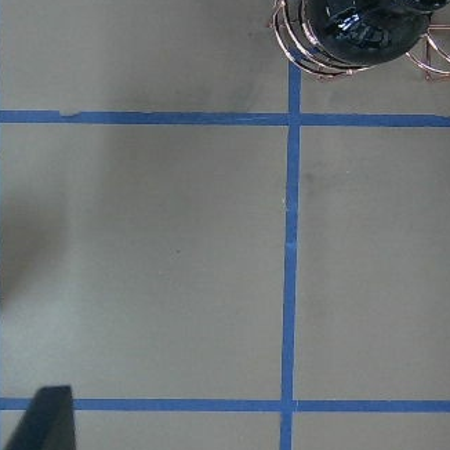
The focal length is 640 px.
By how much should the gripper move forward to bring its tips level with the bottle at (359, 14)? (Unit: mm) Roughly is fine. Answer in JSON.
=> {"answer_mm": 191}
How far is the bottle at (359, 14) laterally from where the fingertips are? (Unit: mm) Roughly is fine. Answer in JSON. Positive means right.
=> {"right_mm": 63}
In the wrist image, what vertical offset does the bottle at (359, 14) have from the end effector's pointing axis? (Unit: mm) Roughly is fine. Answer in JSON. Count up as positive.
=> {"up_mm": 114}
